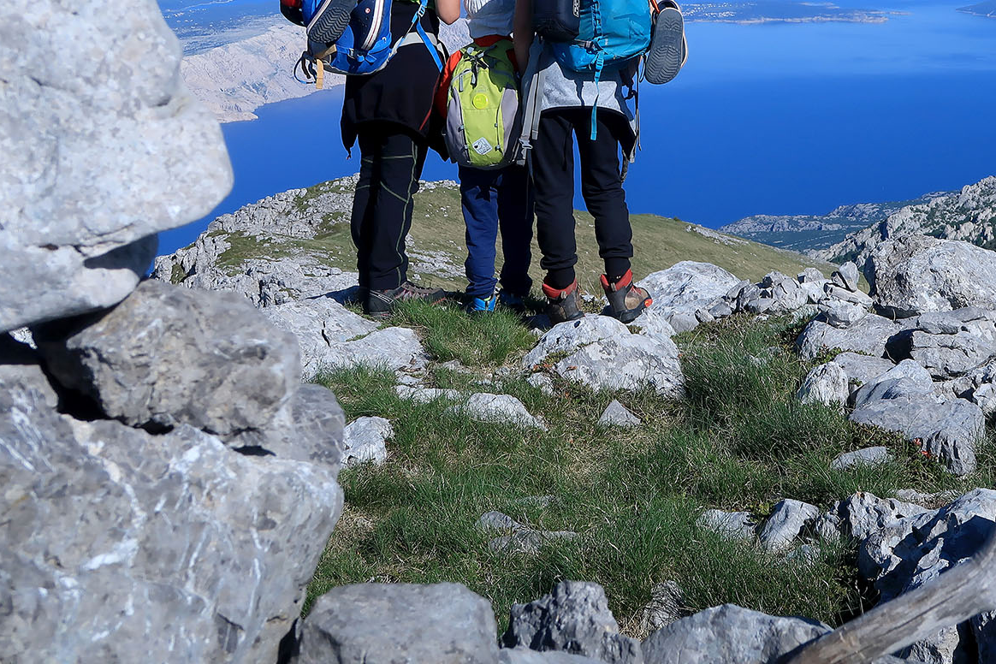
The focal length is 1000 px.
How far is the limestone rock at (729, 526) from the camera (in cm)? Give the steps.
Edges: (697, 521), (755, 526)
Physical span ≈ 36.0 cm
Apparent span = √((755 - 697)² + (526 - 521)²) = 58 px
Distance from the camera = focal length × physical span / apparent span = 1000 × 36.0 / 58 = 620.7 cm
